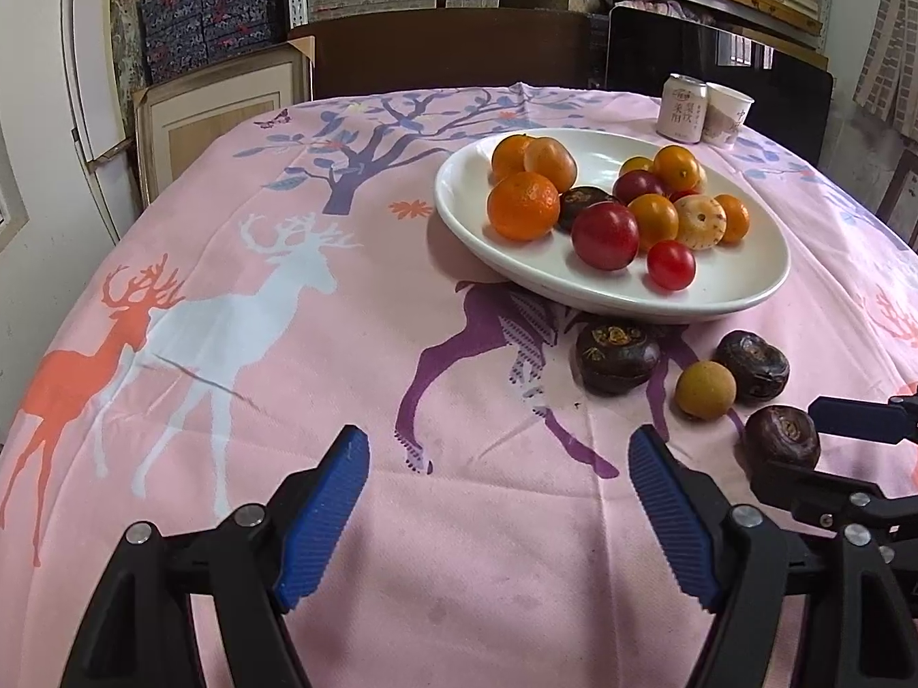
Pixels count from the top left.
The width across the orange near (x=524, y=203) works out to 0.045 m.
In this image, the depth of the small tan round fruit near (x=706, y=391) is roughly 0.169 m.
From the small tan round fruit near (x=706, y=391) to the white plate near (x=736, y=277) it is 0.123 m.
